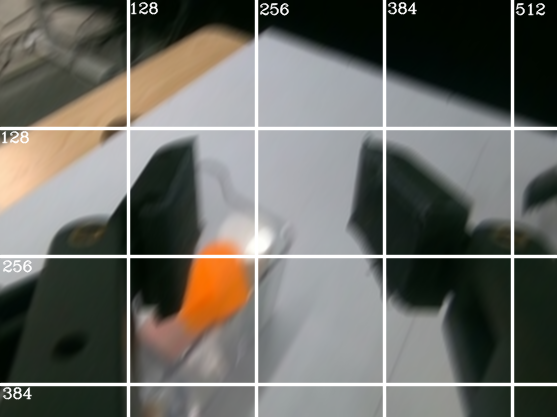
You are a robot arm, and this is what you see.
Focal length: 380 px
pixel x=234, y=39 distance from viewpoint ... 0.54m
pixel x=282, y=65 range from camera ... 0.46m
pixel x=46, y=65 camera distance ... 1.47m
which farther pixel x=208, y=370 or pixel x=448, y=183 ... Pixel x=448, y=183
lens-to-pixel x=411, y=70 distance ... 0.96m
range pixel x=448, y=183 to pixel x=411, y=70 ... 0.71m
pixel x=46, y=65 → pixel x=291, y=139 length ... 1.55m
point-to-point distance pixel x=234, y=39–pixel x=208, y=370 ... 0.49m
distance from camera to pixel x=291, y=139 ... 0.37m
